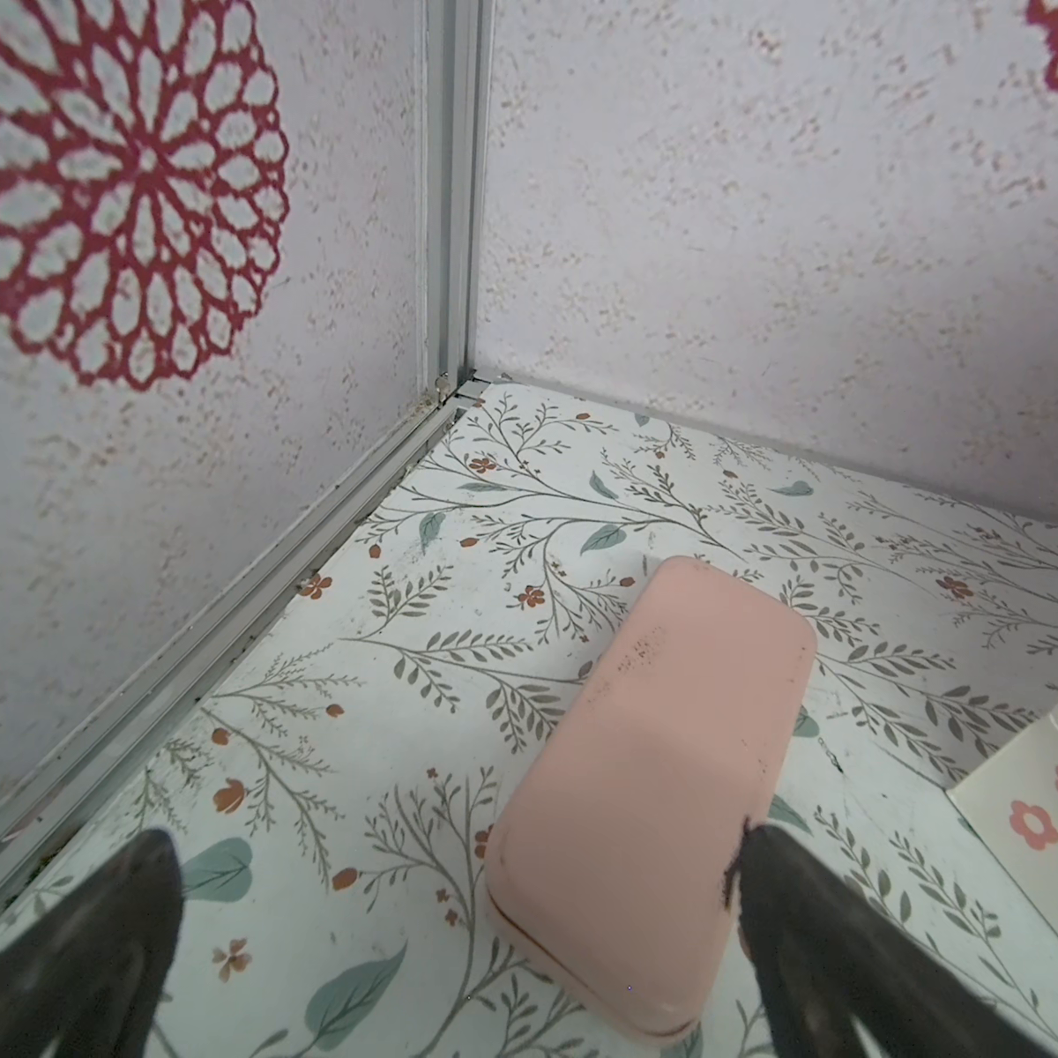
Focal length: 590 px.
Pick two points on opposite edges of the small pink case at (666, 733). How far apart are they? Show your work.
True span: about 16.0 cm
Opposite edges: (571, 991), (726, 574)
Apparent span = sqrt((726 - 571)^2 + (991 - 574)^2) = 445 px
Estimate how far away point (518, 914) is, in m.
0.173
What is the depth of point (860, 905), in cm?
7.2
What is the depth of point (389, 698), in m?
0.247
